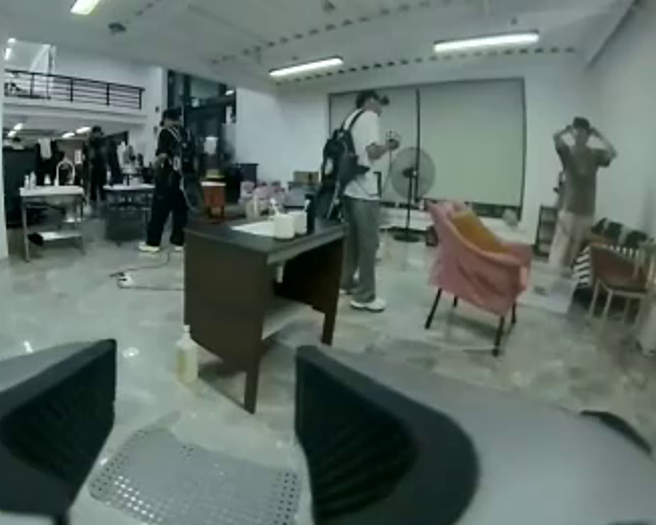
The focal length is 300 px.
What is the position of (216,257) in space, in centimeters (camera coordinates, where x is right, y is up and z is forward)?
(-44.9, 1.1, 121.1)

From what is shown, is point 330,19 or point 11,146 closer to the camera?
point 11,146

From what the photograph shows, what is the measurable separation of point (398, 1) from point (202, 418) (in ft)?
13.409

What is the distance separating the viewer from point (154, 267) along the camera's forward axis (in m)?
2.758

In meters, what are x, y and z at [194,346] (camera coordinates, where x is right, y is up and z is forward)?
(-0.596, -0.418, 1.351)

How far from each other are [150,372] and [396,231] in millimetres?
4885

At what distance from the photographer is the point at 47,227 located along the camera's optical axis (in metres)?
2.570

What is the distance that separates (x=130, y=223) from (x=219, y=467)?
3.747 meters

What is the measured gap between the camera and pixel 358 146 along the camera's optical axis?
213.7cm

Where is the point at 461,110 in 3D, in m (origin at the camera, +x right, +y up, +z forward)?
(2.338, 2.349, 4.818)

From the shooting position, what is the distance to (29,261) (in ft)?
7.207

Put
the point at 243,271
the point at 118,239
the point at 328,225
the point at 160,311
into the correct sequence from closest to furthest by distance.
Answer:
the point at 243,271
the point at 328,225
the point at 160,311
the point at 118,239

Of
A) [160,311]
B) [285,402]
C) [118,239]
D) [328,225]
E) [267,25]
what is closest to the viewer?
[285,402]

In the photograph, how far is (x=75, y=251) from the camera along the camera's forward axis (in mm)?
2746

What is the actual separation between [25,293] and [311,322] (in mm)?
2279

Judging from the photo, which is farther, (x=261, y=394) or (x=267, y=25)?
(x=267, y=25)

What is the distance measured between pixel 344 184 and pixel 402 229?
145.85 inches

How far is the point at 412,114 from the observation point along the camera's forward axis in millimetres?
5189

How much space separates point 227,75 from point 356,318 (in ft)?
14.254

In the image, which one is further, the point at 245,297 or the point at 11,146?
the point at 11,146

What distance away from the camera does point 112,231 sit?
3376 mm

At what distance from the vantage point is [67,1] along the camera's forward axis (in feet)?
5.108

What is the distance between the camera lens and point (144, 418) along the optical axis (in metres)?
1.097
